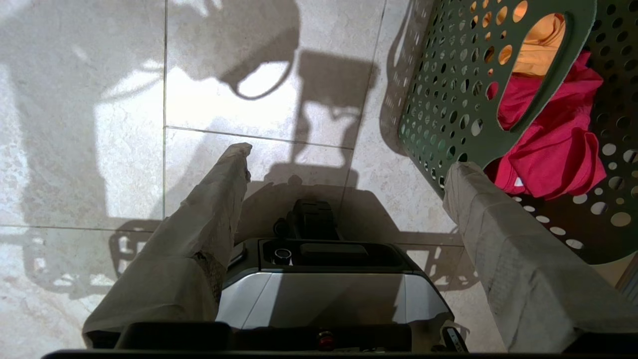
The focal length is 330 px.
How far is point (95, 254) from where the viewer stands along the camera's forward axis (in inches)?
24.47

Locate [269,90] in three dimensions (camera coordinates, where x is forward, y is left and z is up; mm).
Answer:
(595, 90, 171)

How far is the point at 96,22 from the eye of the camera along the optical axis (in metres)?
0.497

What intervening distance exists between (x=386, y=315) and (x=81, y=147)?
0.570 metres

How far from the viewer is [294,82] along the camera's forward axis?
0.601 meters

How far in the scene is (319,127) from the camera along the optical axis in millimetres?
640

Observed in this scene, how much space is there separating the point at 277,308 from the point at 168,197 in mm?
331

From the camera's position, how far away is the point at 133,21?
0.509m

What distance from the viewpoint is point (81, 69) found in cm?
51.2

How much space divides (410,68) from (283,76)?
24.8 cm

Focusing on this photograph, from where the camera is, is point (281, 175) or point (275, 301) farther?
point (281, 175)

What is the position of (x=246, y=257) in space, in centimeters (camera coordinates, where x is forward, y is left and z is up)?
(41.7, 9.3, -9.4)

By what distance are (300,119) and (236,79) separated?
139mm

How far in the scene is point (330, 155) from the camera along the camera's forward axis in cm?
66.0

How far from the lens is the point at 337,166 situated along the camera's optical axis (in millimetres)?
671

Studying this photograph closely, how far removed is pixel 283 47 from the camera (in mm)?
577

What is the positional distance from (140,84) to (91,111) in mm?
93

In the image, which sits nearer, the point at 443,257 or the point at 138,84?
the point at 138,84

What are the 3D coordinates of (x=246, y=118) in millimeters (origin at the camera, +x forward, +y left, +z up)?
(602, 133, 121)

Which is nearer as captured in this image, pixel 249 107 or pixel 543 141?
pixel 543 141

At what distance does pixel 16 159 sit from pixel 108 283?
0.924ft
